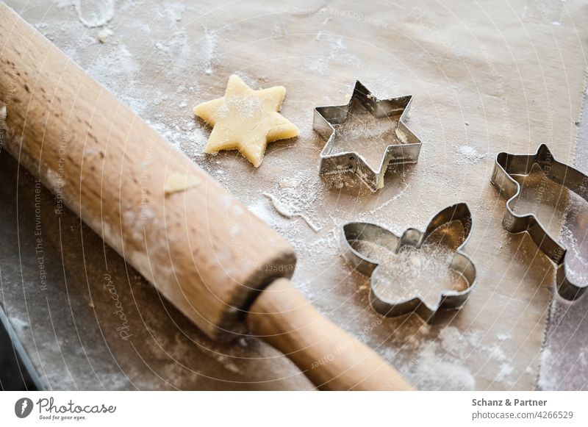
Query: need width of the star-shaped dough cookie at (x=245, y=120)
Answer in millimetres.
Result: Around 48 mm.
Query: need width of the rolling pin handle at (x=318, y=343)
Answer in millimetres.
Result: Around 23 mm.
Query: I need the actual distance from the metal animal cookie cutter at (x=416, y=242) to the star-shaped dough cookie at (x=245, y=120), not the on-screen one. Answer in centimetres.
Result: Around 10.5 cm.
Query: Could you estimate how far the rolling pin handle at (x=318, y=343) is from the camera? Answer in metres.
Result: Around 0.370 m.
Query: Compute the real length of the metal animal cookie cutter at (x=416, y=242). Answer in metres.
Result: Around 0.059 m.
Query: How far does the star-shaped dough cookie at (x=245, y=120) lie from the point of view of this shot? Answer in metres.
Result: Around 0.447 m.
